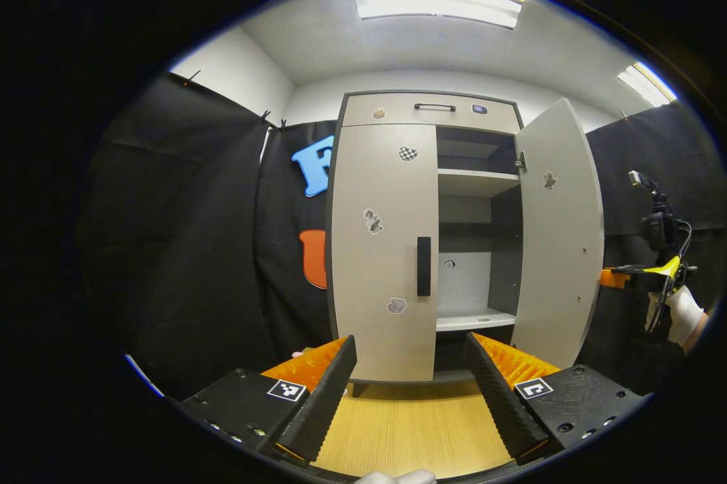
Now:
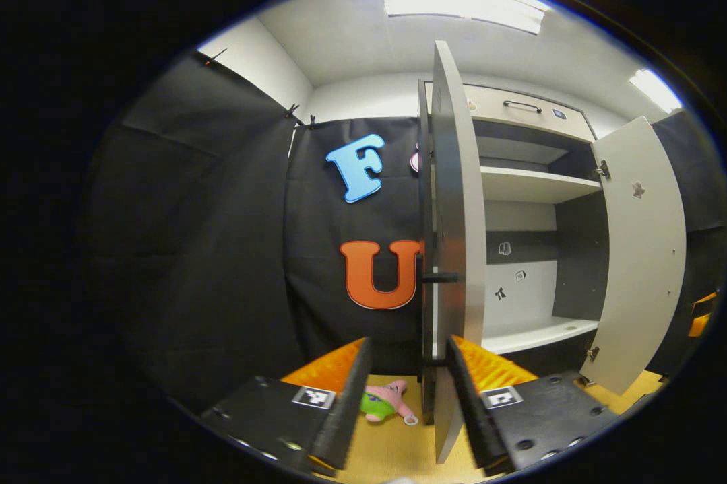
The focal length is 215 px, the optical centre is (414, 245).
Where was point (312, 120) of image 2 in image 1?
[283, 123]
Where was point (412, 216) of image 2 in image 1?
hidden
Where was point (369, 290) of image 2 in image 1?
[321, 271]
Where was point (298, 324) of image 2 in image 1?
[267, 299]
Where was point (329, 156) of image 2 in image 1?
[294, 156]
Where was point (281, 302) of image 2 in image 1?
[253, 280]
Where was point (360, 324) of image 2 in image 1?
[312, 300]
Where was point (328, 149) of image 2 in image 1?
[294, 149]
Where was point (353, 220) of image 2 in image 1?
[310, 212]
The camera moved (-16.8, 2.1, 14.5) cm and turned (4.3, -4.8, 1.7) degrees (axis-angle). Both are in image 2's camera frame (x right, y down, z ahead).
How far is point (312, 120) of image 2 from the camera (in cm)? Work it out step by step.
Same point in image 1: (283, 123)
Lens distortion: too large to triangulate
Depth by eye ~ 78.6 cm
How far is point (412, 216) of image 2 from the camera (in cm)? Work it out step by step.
Same point in image 1: hidden, so can't triangulate
Depth by eye ~ 80.0 cm
